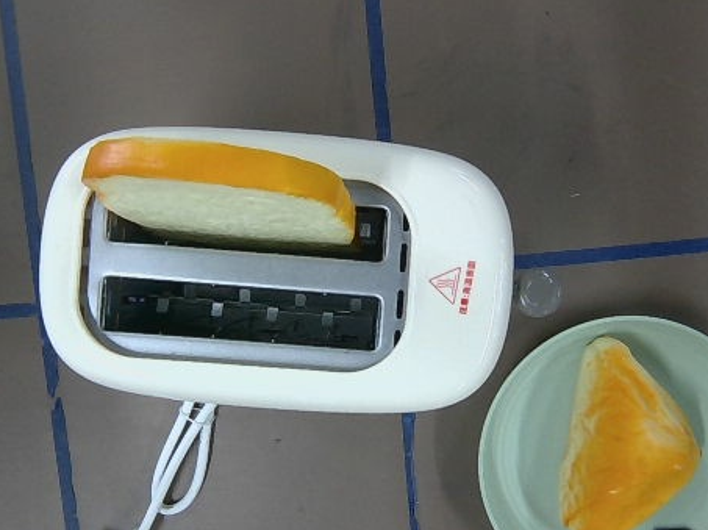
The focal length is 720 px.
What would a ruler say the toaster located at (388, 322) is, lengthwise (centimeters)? Approx. 21.7 centimeters.
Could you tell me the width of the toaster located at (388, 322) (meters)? Approx. 0.128 meters.
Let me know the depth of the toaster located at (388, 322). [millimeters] Approx. 338 millimeters.
